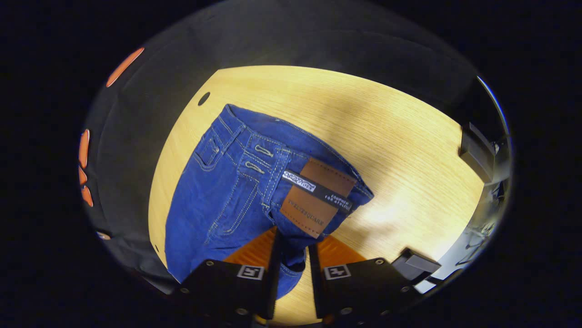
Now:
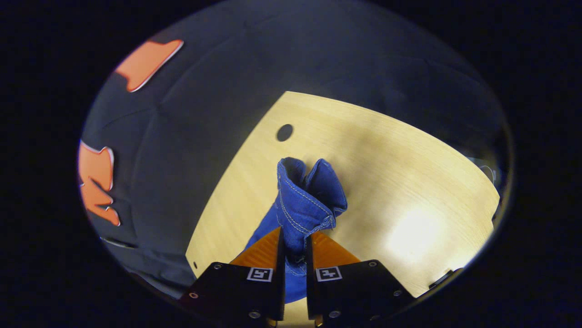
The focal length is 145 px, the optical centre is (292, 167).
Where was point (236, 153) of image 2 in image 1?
[174, 126]
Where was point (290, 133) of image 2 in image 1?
[207, 97]
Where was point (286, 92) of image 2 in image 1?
[218, 70]
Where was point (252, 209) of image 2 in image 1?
[175, 166]
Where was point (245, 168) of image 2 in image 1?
[176, 135]
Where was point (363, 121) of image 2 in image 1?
[257, 75]
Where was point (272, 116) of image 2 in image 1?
[202, 90]
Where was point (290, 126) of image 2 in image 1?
[209, 92]
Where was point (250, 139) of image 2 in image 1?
[184, 112]
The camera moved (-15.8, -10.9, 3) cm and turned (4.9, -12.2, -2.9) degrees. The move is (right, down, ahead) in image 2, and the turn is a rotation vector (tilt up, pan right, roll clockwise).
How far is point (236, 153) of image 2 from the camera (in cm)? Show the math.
Match in image 1: (174, 126)
Lens distortion: too large to triangulate
Depth ≈ 47.5 cm
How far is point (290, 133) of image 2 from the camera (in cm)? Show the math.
Match in image 1: (207, 97)
Lens distortion: too large to triangulate
Depth ≈ 36.9 cm
